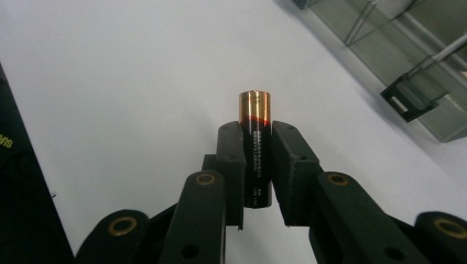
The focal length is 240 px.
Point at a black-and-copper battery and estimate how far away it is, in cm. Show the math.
Position in the image: (254, 99)
Edge pixels: (254, 90), (254, 207)
Span in pixels = 207 - 90 = 117 px
Physical span: about 4.6 cm
Depth = focal length * physical span / span in pixels = 240 * 4.6 / 117 = 9.4 cm
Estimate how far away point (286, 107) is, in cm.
17.3
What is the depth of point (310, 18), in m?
0.20
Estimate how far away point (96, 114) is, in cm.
17.6
